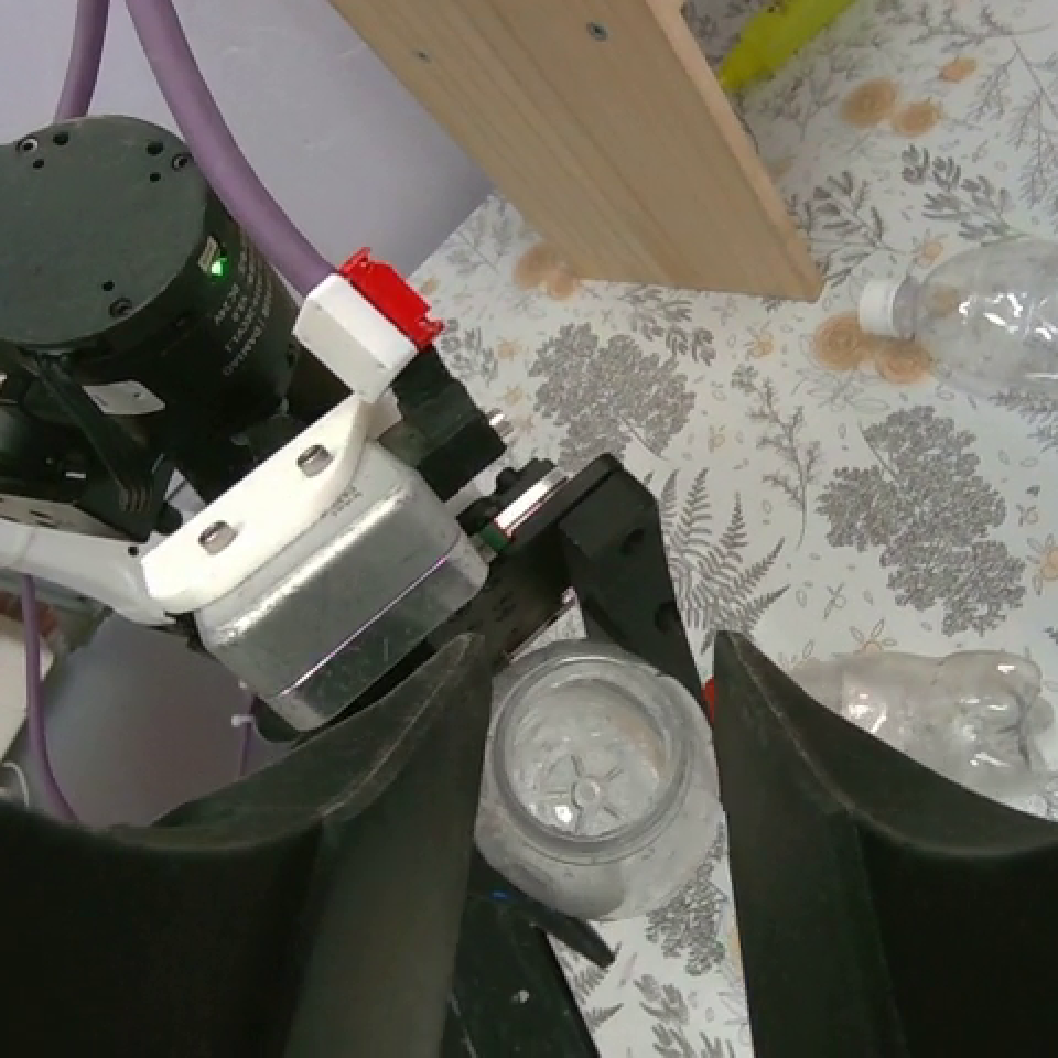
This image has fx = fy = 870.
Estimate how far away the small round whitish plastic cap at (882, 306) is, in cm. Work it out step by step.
Real size ≈ 2.8 cm
Opposite edges: (882, 281), (882, 336)
Size in the image = 336 − 281 = 55 px
Depth = focal length × real size ÷ size in the image = 870 × 2.8 ÷ 55 = 44.3 cm
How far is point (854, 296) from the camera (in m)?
0.51
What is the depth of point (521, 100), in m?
0.46
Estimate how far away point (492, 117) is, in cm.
48.7
